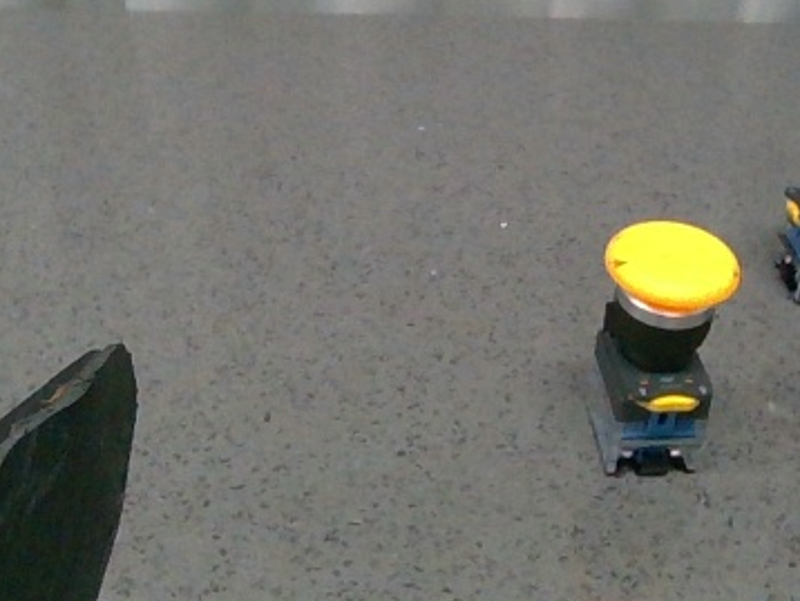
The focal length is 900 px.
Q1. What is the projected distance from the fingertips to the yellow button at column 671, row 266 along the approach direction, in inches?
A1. 5.3 inches forward.

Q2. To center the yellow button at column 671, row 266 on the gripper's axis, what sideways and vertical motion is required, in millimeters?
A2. Move the gripper 68 millimeters to the right and 82 millimeters down.

